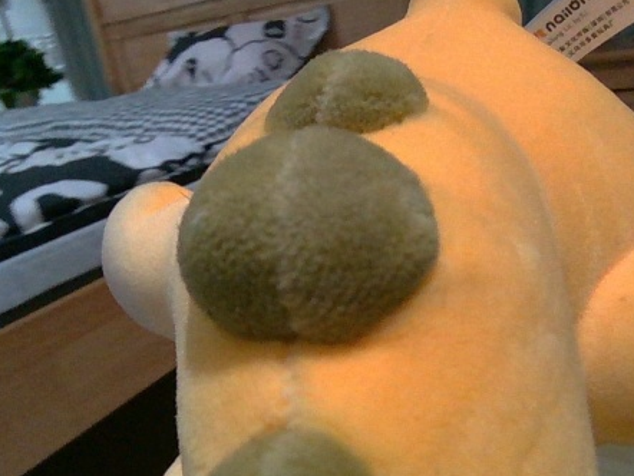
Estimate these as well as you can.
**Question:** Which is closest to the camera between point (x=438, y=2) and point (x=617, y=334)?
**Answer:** point (x=617, y=334)

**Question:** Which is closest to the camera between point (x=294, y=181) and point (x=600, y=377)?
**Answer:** point (x=294, y=181)

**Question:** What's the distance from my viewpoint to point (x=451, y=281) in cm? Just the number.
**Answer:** 6.7

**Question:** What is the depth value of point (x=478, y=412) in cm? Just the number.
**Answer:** 6.4

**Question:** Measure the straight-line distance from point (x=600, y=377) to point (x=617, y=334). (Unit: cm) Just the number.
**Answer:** 0.8

